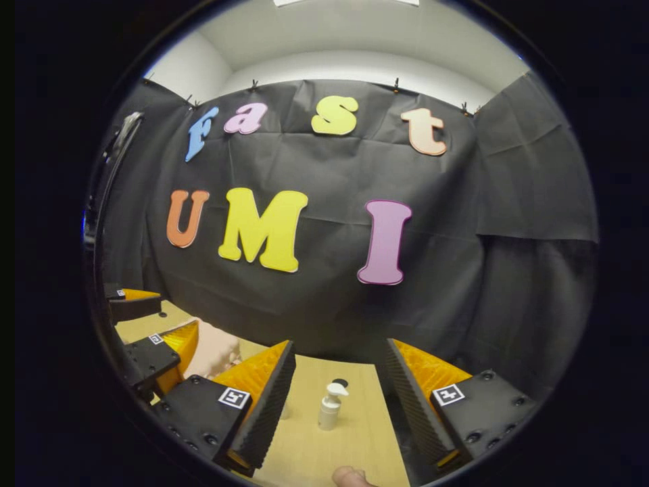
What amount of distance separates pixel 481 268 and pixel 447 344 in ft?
1.26

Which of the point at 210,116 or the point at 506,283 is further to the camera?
the point at 210,116

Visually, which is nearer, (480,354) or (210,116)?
(480,354)

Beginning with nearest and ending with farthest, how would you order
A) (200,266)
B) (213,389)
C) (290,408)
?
(213,389) → (290,408) → (200,266)

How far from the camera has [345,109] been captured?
782 mm

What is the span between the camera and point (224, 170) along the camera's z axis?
2.715ft

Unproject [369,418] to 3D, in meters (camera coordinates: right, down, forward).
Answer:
(0.120, 0.552, 0.424)

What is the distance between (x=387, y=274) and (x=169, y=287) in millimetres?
1012

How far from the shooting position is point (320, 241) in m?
0.78

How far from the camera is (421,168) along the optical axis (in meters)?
0.74

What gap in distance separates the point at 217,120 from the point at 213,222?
615 mm

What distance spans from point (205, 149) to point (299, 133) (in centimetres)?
46.3

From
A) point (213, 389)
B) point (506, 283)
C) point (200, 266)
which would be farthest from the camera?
point (200, 266)

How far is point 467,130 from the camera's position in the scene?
2.387 feet

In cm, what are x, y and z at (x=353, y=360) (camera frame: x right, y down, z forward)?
(11.4, 52.9, 76.9)

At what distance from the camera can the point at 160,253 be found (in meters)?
0.90

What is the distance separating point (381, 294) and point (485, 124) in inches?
38.79

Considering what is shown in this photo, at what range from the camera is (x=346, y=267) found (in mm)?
759

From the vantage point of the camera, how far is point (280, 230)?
2.573 ft

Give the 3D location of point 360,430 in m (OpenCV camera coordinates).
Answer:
(0.086, 0.544, 0.367)

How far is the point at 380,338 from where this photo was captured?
2.485 feet

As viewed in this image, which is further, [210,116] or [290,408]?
[210,116]

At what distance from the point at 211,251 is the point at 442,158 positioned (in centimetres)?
102.0
